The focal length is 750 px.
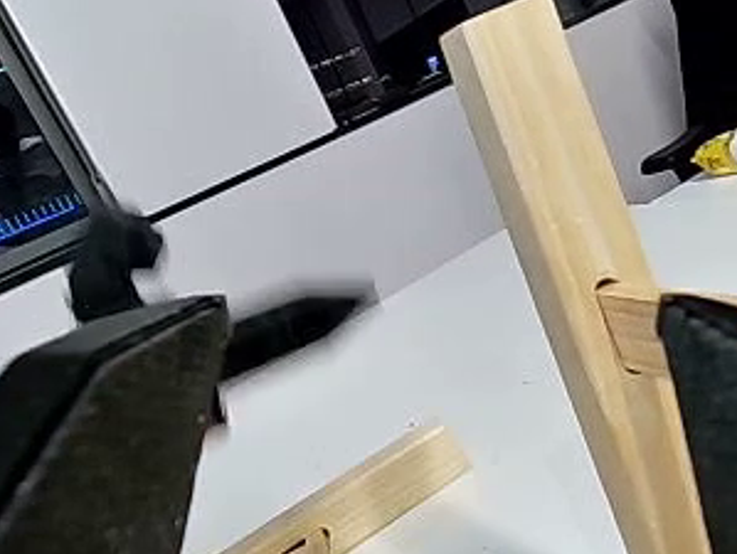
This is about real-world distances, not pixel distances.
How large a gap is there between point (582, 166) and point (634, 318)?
0.051m

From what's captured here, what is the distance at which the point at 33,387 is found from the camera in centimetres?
7.5

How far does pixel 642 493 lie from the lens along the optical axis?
22.4cm

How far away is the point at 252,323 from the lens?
0.302 metres

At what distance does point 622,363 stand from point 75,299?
0.210 m

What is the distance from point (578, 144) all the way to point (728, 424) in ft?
0.547

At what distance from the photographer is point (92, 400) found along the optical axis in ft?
0.242

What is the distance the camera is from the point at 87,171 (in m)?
1.418

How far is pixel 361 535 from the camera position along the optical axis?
43.6cm

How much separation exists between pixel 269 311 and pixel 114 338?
225mm

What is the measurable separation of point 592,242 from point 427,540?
0.235 m

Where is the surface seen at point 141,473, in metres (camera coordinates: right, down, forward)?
(-0.023, 0.021, 0.082)

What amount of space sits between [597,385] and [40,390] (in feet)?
0.602

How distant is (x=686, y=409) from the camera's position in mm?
89

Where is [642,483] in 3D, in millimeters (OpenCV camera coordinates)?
(85, 65, 224)

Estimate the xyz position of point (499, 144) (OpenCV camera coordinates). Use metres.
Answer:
(0.040, -0.041, 0.227)

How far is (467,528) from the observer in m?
0.395

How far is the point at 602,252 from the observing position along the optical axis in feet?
0.756
